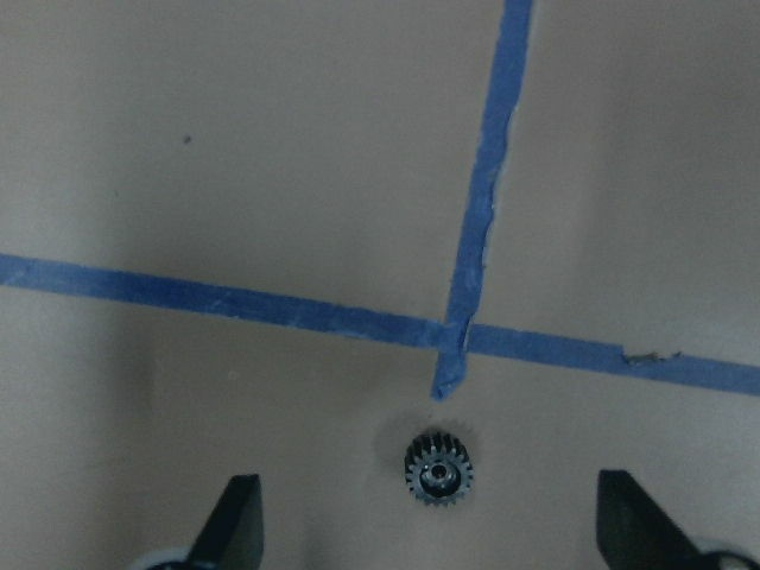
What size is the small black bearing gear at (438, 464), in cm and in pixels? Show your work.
Physical span ~ 2.3 cm
Edges: (438, 432), (438, 505)
Span in the image = 505 - 432 = 73 px
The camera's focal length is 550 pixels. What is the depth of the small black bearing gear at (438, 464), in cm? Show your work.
Depth = focal length * physical span / span in the image = 550 * 2.3 / 73 = 17.3 cm
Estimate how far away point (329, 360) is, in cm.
18.0
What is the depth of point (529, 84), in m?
0.168
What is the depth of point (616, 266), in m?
0.177
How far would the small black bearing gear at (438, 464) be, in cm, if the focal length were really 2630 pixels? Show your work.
Depth = focal length * physical span / span in the image = 2630 * 2.3 / 73 = 82.9 cm
